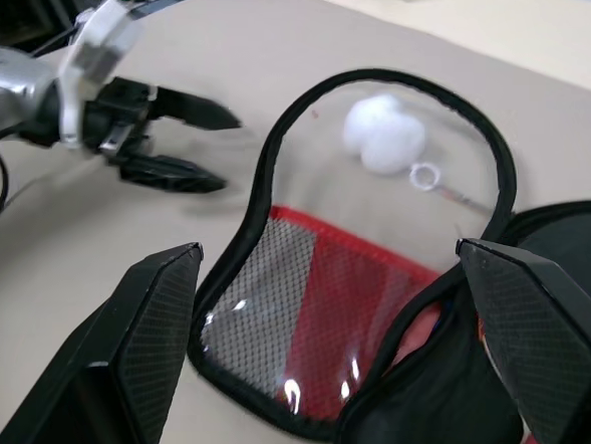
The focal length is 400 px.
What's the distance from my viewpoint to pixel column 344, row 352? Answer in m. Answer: 0.233
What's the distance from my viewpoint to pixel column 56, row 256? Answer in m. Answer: 0.305
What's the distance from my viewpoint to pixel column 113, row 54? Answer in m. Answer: 0.277
